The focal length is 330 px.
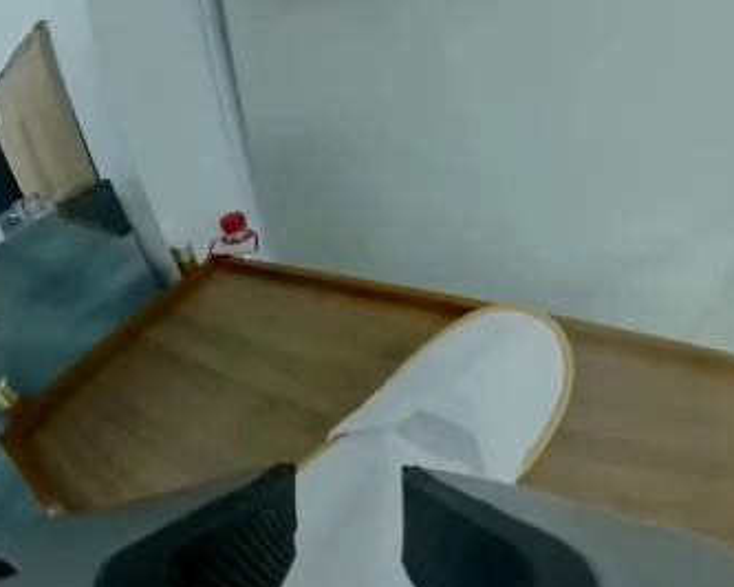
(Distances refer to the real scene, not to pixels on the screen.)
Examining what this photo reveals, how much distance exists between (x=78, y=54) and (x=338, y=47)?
11.33 inches

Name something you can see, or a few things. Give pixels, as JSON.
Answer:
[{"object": "table", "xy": [691, 438]}]

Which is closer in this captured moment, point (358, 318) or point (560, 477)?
point (560, 477)

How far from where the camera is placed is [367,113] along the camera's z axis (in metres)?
0.372

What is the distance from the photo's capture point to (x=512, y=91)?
315 mm

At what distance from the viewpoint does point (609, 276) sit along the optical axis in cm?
39.6

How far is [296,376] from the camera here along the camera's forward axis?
25.1cm

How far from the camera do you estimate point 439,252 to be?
458 mm

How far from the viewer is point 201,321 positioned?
0.305 metres

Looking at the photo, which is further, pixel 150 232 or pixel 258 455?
pixel 150 232

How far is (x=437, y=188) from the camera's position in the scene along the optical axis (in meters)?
0.406

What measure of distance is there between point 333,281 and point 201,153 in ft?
0.811

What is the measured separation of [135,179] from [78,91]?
129 mm

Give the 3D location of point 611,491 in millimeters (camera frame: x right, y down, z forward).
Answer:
(156, 121, 163)

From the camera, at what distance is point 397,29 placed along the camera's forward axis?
30.8cm

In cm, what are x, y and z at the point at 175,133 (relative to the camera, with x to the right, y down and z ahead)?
(-22.5, -19.3, 33.5)

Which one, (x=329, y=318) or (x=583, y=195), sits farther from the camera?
(x=583, y=195)
